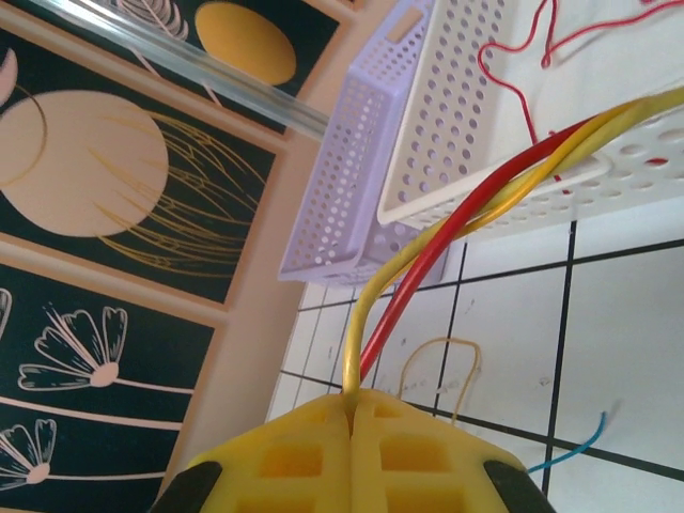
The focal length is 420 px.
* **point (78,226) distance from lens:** 66.3 centimetres
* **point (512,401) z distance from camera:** 24.7 centimetres
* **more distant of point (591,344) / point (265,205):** point (265,205)
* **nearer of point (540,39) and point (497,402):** point (497,402)
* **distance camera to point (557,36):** 32.4 centimetres
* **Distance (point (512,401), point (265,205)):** 62.9 centimetres
